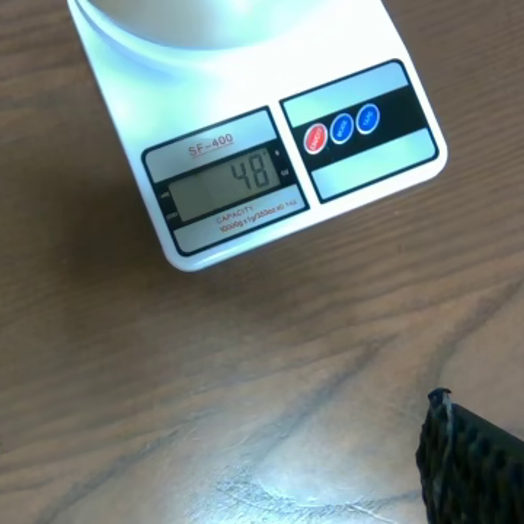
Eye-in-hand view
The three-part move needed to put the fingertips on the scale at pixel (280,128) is 4 centimetres right, 3 centimetres up and 17 centimetres forward.
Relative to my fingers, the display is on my right.
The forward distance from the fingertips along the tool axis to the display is 15 centimetres.
